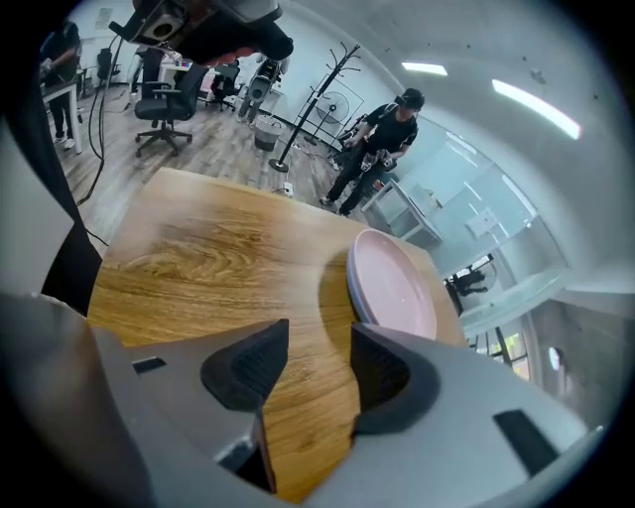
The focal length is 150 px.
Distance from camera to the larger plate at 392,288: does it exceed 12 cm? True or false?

True

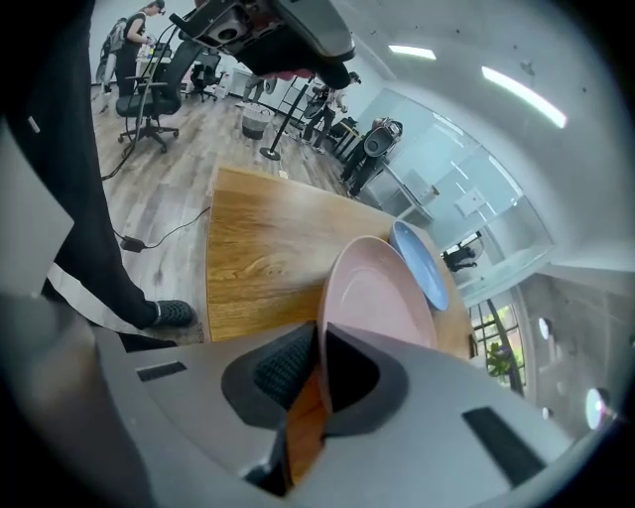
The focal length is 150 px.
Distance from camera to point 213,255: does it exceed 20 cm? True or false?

False

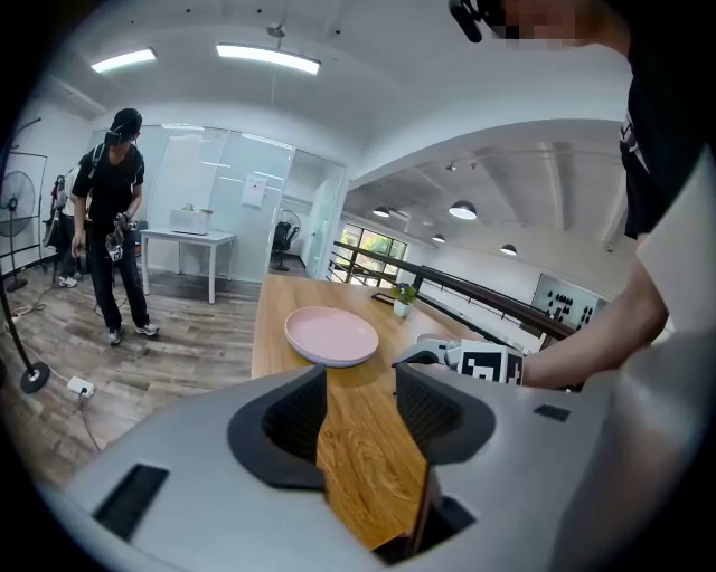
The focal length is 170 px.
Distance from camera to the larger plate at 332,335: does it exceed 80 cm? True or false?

False

